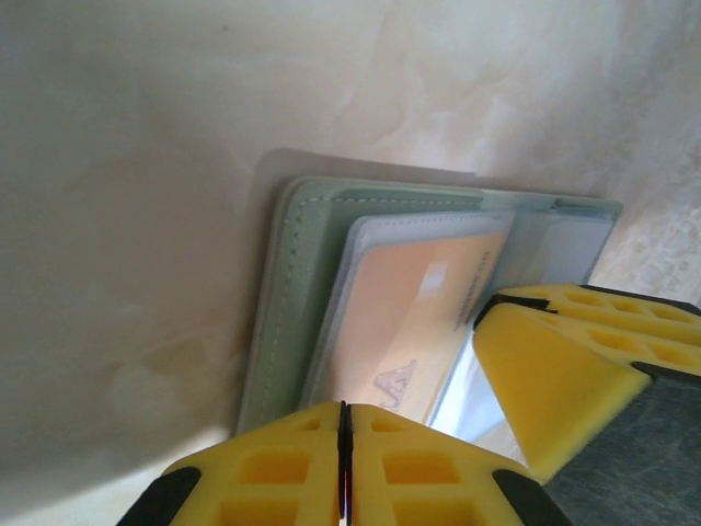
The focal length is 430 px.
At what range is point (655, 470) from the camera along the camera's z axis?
91mm

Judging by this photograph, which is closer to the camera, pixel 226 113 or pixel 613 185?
pixel 226 113

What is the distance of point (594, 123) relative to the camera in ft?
0.44

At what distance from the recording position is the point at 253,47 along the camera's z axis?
2.38 inches

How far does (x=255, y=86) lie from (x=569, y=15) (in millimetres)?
85

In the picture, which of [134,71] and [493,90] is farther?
[493,90]

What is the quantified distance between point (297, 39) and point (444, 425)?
13.5 cm

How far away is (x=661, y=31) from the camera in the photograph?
5.30 inches

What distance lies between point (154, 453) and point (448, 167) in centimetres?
8.7

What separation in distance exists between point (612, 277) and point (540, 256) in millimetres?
116

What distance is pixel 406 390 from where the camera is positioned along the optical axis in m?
0.12

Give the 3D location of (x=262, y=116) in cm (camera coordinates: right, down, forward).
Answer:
(-1.2, -2.3, 6.6)

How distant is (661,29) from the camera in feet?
0.44

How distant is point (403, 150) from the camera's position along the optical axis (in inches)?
3.47

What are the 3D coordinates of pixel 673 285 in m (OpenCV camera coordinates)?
(0.276, 0.016, 0.356)

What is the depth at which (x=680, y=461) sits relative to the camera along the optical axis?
8.8cm

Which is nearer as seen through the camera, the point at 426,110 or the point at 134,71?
the point at 134,71
